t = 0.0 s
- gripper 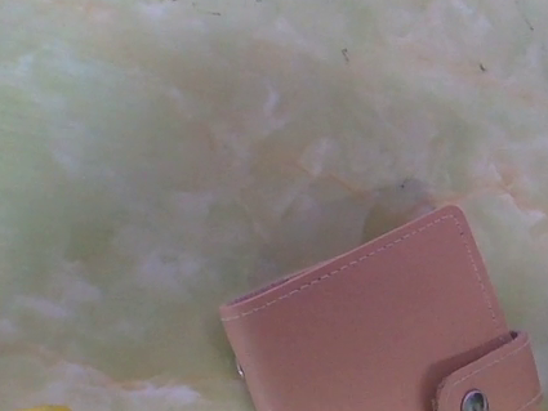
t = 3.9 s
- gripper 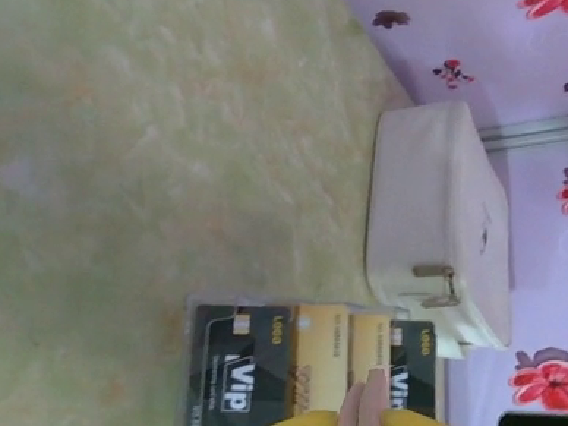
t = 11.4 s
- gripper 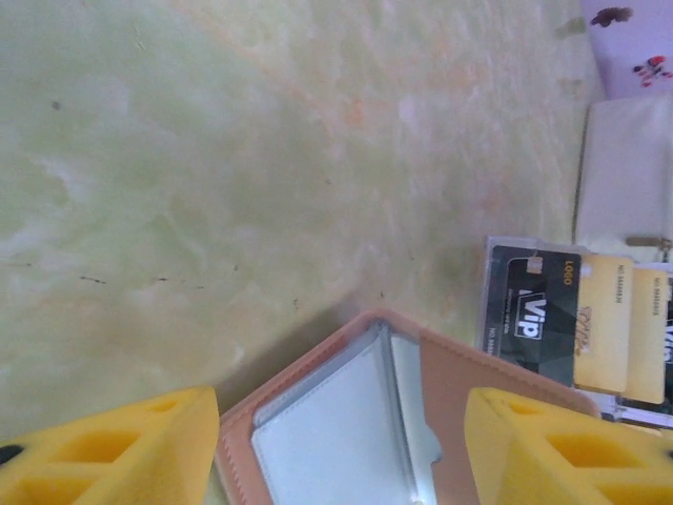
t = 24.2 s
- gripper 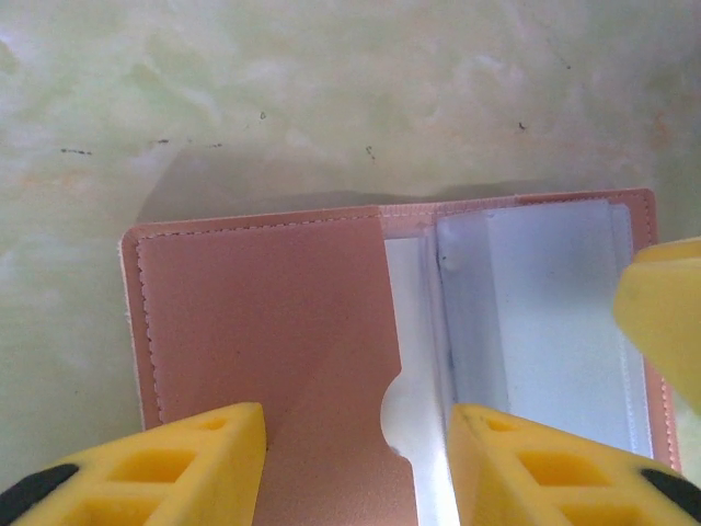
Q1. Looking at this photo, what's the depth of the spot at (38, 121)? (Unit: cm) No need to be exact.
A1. 9 centimetres

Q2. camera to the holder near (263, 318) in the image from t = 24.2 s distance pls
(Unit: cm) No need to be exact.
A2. 10 centimetres

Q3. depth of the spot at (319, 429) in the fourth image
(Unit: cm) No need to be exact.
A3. 10 centimetres

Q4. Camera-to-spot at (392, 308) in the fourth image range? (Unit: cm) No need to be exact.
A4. 11 centimetres

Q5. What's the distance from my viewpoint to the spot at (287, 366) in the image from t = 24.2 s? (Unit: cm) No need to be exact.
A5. 10 centimetres

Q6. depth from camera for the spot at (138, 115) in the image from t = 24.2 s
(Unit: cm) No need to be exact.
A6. 9 centimetres

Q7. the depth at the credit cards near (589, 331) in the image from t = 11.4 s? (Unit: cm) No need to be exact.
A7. 27 centimetres

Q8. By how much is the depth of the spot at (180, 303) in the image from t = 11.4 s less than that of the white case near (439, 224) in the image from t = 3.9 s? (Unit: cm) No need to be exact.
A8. 41 centimetres

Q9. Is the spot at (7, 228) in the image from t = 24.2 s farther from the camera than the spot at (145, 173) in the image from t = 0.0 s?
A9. No

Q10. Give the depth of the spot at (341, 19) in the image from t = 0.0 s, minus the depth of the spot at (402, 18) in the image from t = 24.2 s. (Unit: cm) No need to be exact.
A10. 4 centimetres

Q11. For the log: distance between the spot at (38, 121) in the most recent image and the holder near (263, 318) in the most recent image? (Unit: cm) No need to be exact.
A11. 6 centimetres

